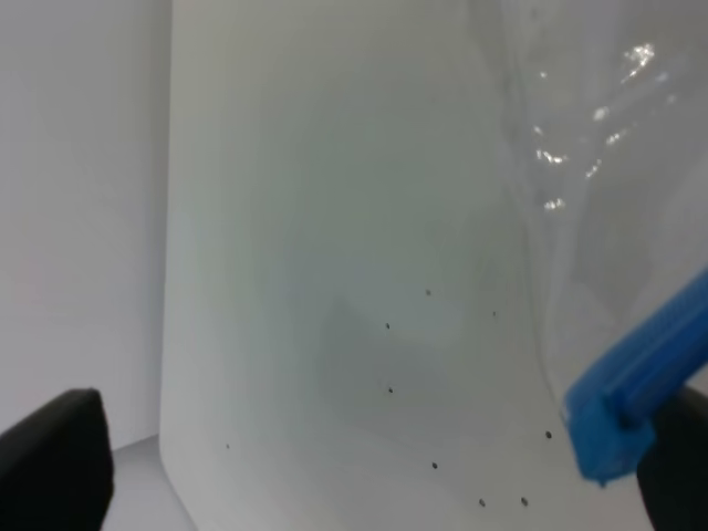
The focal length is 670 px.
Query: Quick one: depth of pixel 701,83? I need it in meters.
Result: 0.151
